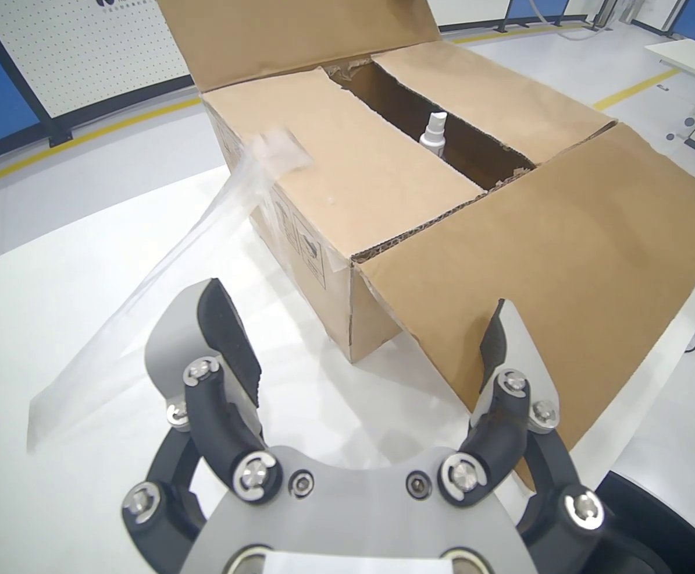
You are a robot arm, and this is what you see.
> How far is the point at <161, 356> from me, looking through this camera?
~7.9 centimeters
> How much more distant from the viewpoint is the point at <485, 29> than the point at <116, 413>?
~271.5 centimeters
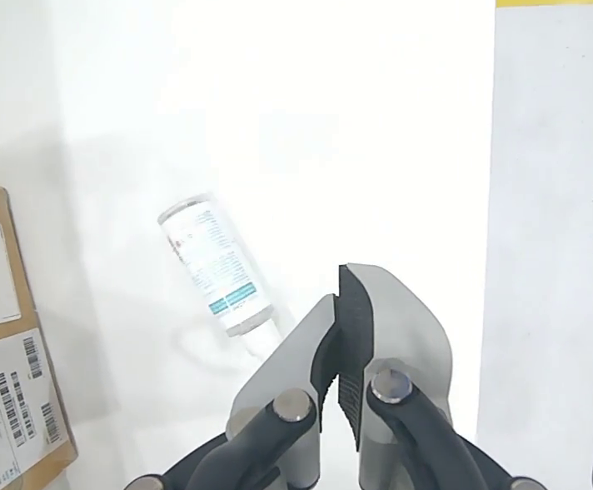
> How far is the point at <128, 251> from me, looking through this camera?
~33.2 centimeters
> How much more distant from the viewpoint is the point at <580, 84> than the point at <484, 60>?
~48.3 centimeters
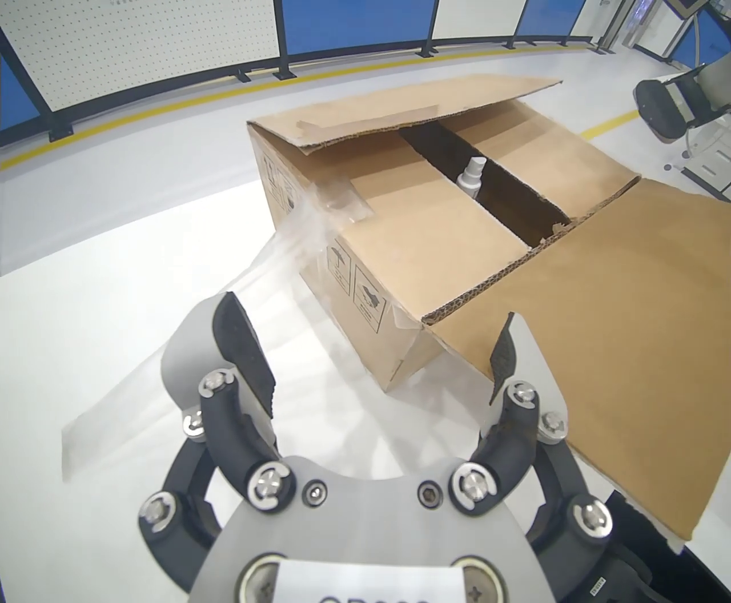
> How far is the white spray bottle at <474, 174> from me, looking through this camera?
~26.0 centimeters
> How much more distant from the viewpoint is the point at <647, 151> than the point at <252, 415>?
~201.6 centimeters
